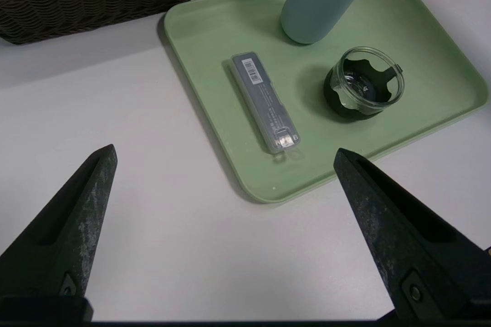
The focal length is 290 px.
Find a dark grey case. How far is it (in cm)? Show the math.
Position in the image: (265, 102)
Edges: (248, 108), (276, 95)
Span in the image = sqrt((276 - 248)^2 + (108 - 95)^2) = 31 px
Physical span: about 3.6 cm
Depth = focal length * physical span / span in the image = 290 * 3.6 / 31 = 33.7 cm
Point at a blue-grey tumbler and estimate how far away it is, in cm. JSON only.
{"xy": [311, 20], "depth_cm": 33.8}
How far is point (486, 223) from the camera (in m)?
0.336
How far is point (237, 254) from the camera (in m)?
0.287
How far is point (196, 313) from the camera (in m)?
0.265
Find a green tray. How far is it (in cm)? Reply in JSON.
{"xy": [434, 41], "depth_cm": 42.0}
